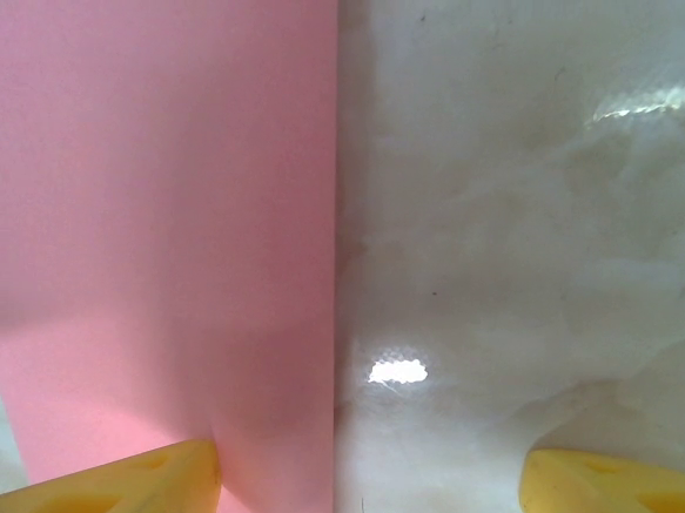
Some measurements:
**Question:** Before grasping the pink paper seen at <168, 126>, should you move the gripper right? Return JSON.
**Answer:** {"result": false}

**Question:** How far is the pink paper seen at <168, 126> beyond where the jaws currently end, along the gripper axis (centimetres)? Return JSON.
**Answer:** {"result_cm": 1.1}

